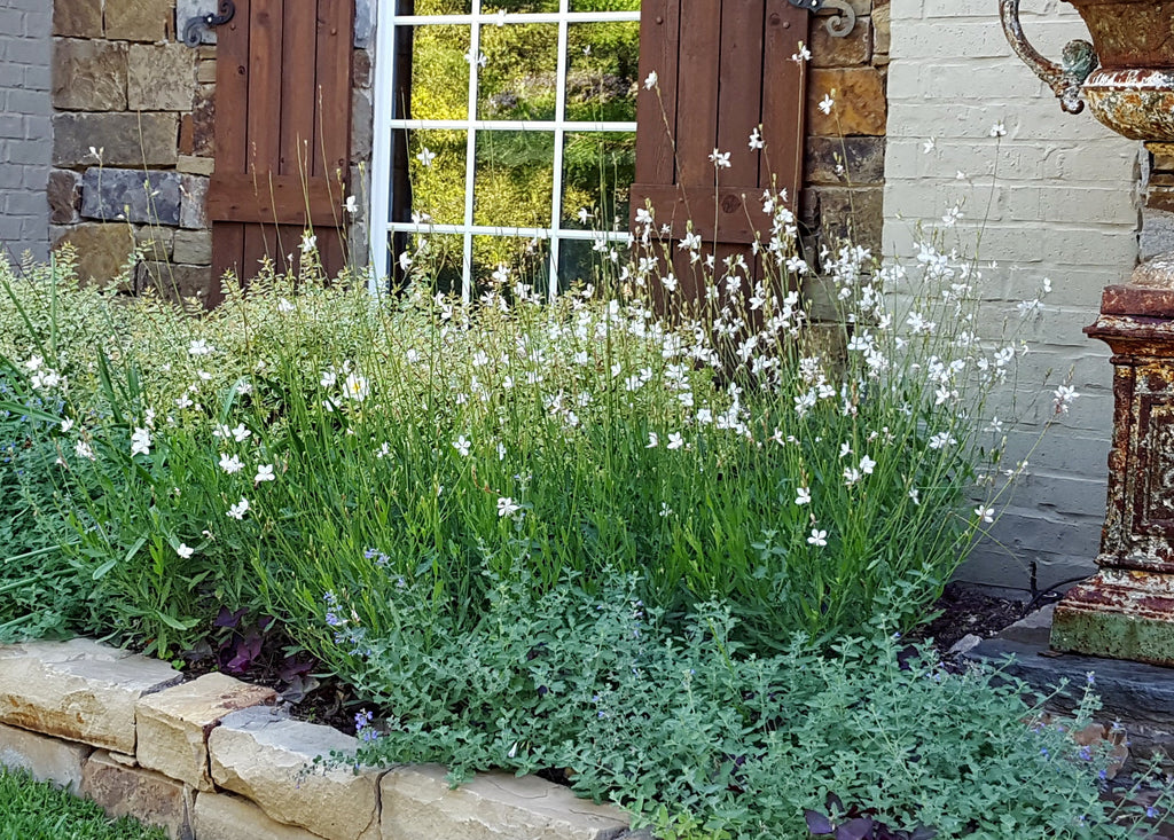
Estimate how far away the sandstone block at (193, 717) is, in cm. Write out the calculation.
Opposite edges: (136, 703), (273, 703)
True size: about 28.3 cm
Size in the image = 273 - 136 = 137 px
Focal length: about 1310 px
Depth = focal length * true size / size in the image = 1310 * 28.3 / 137 = 270.6 cm
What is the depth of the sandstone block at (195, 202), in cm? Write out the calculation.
Opposite edges: (194, 175), (193, 230)
True size: about 23.6 cm
Size in the image = sqrt((194 - 193)^2 + (230 - 175)^2) = 55 px
Depth = focal length * true size / size in the image = 1310 * 23.6 / 55 = 562.1 cm
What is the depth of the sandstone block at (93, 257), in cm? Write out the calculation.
Opposite edges: (52, 247), (133, 247)
True size: about 36.7 cm
Size in the image = 133 - 52 = 81 px
Depth = focal length * true size / size in the image = 1310 * 36.7 / 81 = 593.5 cm
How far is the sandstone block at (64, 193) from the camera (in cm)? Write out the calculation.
Opposite edges: (63, 169), (63, 224)
True size: about 25.6 cm
Size in the image = 224 - 169 = 55 px
Depth = focal length * true size / size in the image = 1310 * 25.6 / 55 = 609.7 cm
